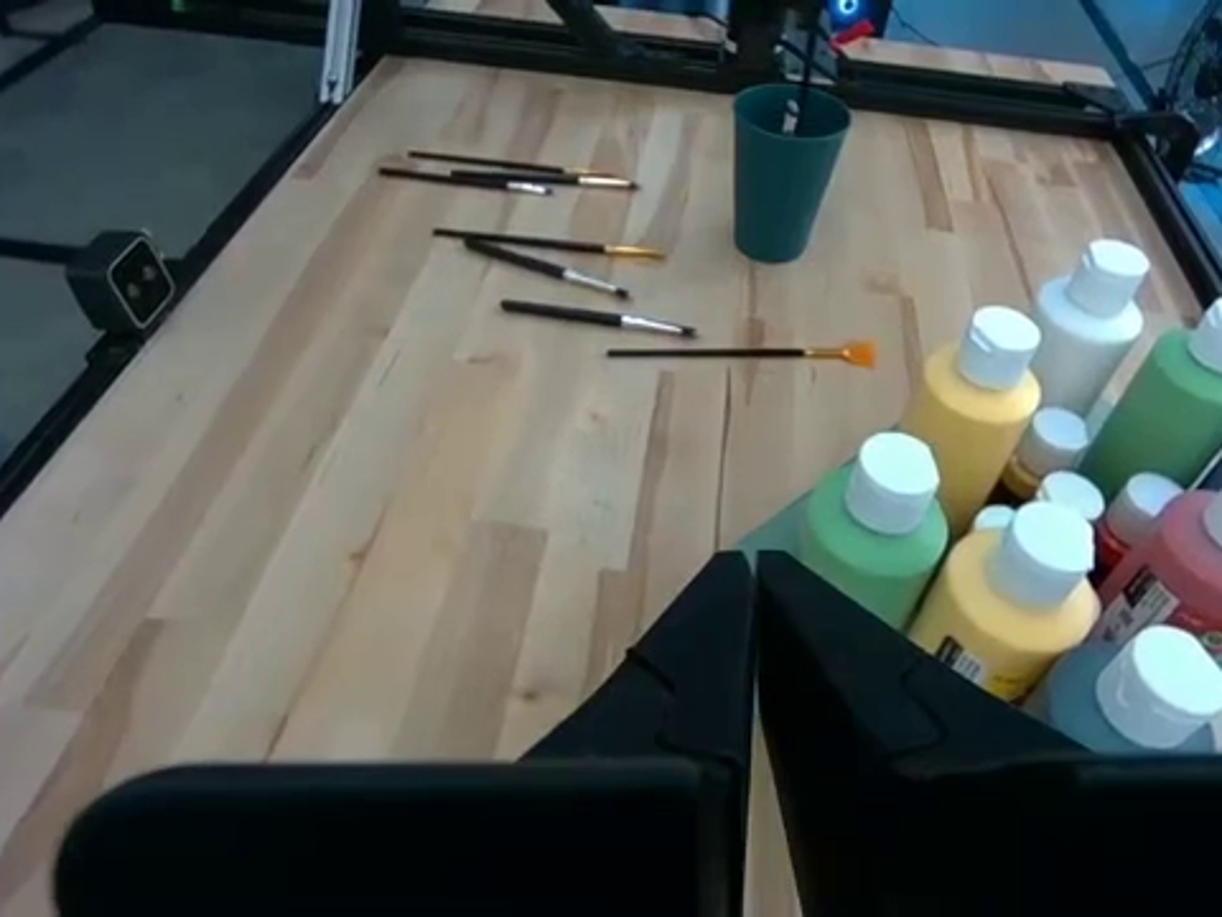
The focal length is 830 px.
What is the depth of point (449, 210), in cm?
63.0
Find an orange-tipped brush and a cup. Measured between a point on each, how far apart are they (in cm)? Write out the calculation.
Orange-tipped brush: at (856, 352), depth ≈ 55.8 cm
Cup: at (782, 161), depth ≈ 56.6 cm
Offset in the image plane ≈ 14.1 cm
Depth offset = 56.6 - 55.8 = 0.8 cm
Total distance = sqrt(offset in the image plane^2 + depth offset^2) = sqrt(14.1^2 + 0.8^2) = 14.1 cm
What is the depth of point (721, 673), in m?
0.071
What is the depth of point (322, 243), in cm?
58.8
